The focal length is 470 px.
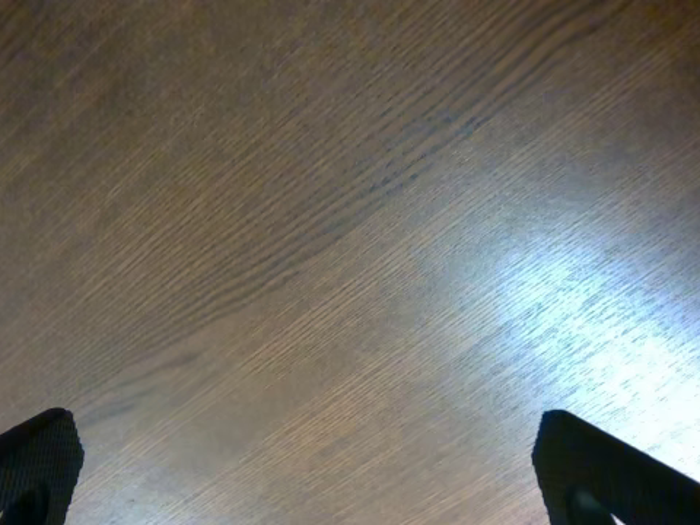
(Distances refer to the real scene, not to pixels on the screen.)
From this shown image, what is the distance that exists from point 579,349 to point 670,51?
16.1 cm

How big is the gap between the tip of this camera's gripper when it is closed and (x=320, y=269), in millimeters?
164

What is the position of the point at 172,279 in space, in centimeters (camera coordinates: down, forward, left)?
(0.9, 24.8, 9.6)

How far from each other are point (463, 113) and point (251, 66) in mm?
105

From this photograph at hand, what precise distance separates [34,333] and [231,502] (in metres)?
0.161

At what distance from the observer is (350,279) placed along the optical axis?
0.259m

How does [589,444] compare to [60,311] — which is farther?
[60,311]

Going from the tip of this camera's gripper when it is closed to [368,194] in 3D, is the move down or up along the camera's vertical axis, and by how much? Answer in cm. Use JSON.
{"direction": "up", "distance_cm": 6.9}

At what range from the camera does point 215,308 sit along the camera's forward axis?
257mm

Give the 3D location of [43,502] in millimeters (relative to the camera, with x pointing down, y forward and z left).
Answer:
(42, 78, 54)

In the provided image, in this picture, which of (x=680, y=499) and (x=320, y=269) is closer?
(x=680, y=499)

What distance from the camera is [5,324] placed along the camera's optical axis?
24.6 cm

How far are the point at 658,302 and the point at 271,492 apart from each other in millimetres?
258

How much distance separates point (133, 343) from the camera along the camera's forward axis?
258mm

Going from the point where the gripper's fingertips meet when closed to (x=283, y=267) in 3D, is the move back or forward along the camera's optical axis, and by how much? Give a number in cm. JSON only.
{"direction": "forward", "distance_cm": 15.9}

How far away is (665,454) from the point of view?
12.66 inches

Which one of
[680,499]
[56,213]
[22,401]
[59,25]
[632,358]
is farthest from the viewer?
[632,358]

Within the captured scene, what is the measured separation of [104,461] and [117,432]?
0.025 m

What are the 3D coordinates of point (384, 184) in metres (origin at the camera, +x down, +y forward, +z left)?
(-0.040, 0.245, -0.017)

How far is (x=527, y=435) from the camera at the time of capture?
1.003 ft

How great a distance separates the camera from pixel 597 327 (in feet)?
0.937

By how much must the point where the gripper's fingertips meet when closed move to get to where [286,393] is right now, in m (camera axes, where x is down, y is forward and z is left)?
(0.043, 0.184, 0.029)

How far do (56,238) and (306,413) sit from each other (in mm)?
172

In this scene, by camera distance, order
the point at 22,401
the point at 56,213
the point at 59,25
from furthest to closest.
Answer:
the point at 22,401, the point at 56,213, the point at 59,25

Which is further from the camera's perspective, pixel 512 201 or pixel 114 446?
pixel 114 446

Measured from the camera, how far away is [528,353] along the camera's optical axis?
28.7cm

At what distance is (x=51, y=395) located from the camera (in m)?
0.263
